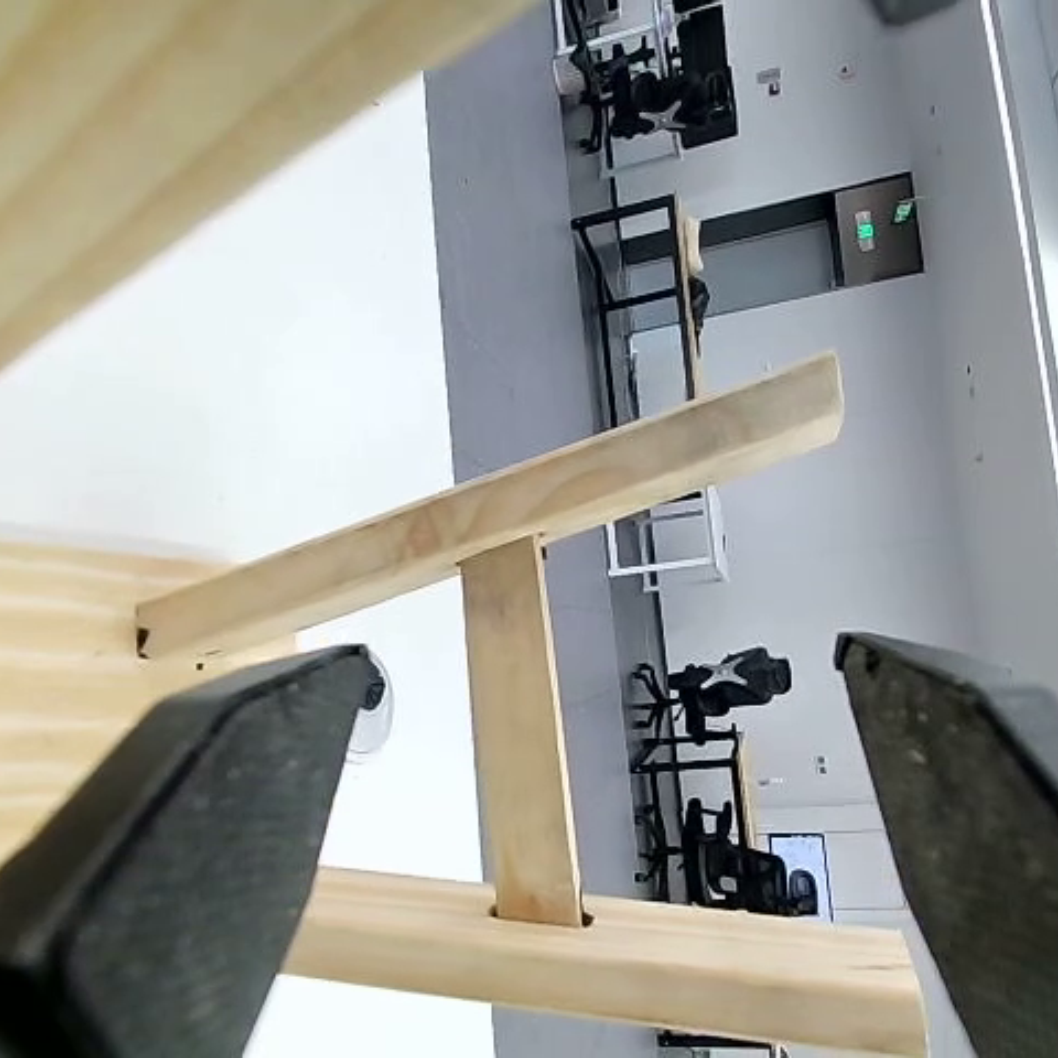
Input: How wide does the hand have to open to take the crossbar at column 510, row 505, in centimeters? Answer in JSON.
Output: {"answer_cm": 2.0}
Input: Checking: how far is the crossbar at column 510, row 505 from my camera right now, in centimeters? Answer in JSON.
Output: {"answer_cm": 18.2}
